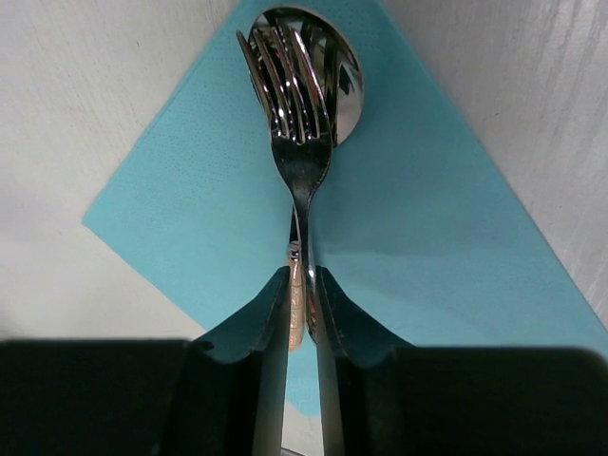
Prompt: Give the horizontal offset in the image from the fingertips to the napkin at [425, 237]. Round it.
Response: right by 2 in

